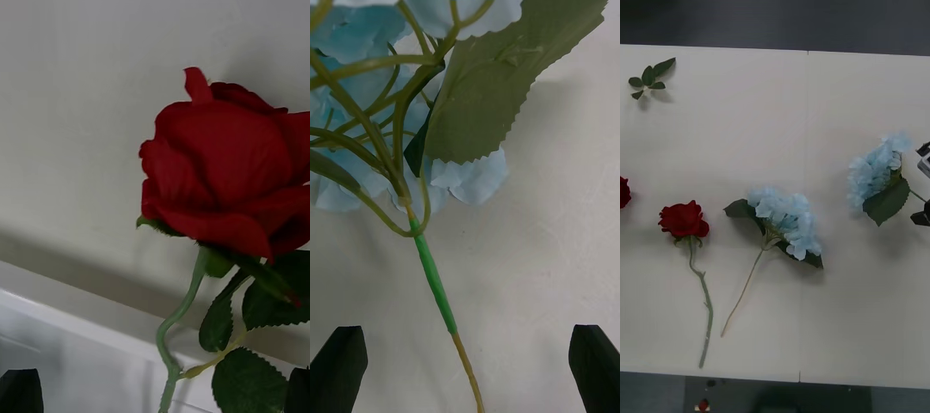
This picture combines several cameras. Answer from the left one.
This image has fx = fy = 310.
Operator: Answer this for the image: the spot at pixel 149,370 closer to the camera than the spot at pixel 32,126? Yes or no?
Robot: no
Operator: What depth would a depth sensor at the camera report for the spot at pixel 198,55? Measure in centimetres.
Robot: 15.7
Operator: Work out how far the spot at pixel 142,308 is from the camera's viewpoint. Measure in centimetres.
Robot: 21.2
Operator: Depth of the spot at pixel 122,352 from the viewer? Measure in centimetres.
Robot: 21.8
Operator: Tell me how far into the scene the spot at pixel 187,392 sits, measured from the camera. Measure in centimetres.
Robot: 21.7
